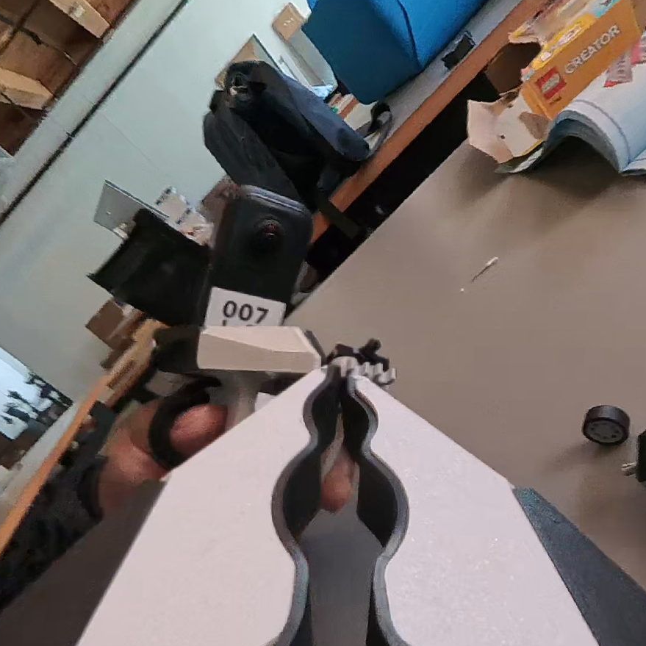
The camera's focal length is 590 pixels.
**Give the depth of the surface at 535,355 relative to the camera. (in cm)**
27 cm

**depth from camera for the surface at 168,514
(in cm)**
9 cm

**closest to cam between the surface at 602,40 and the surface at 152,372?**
the surface at 602,40

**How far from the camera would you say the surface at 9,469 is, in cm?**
243 cm

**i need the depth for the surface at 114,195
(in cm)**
401 cm

